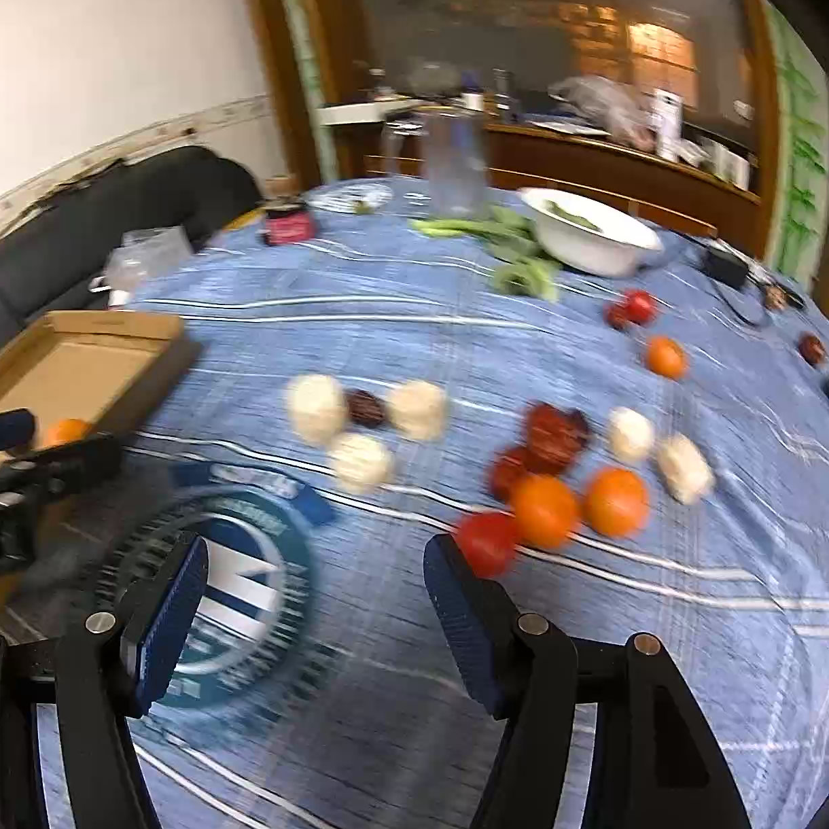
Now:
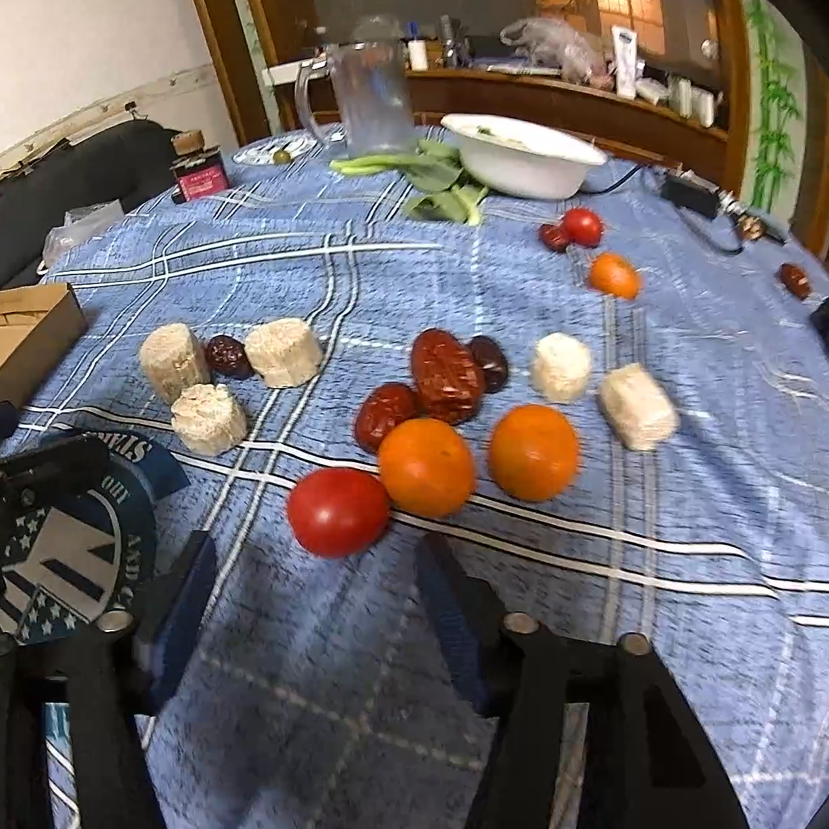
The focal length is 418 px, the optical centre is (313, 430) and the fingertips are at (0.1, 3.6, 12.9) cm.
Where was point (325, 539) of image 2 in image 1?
[481, 565]
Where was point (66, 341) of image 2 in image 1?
[176, 372]
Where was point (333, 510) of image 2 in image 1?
[486, 544]
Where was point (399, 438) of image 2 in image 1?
[528, 490]
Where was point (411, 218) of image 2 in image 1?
[499, 291]
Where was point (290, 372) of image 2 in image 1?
[428, 430]
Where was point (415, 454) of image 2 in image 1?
[541, 503]
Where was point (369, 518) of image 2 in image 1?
[507, 550]
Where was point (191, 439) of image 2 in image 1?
[350, 482]
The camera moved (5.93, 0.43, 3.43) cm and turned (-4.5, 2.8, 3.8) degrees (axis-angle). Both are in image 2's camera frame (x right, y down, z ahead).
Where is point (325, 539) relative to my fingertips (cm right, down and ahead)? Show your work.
In image 1: (481, 565)
Lens distortion: too large to triangulate
Depth ≈ 12.4 cm
Right of the camera = (x - centre x) * depth / focal length = (325 - 313) * 12.4 / 418 = 0.4 cm
Down from the camera = (y - centre y) * depth / focal length = (539 - 430) * 12.4 / 418 = 3.2 cm
From the fingertips = (right, down, depth) - fingertips = (0.4, 3.2, 12.4) - (0.1, 3.6, 12.9) = (0.3, -0.4, -0.5) cm
Between the fingers? yes
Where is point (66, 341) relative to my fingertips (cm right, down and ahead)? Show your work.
In image 1: (176, 372)
Lens distortion: too large to triangulate
Depth ≈ 26.1 cm
Right of the camera ≈ -18.0 cm
Down from the camera ≈ -6.5 cm
From the fingertips = (right, down, depth) - fingertips = (-18.0, -6.5, 26.1) - (0.1, 3.6, 12.9) = (-18.1, -10.1, 13.2) cm
Between the fingers? no
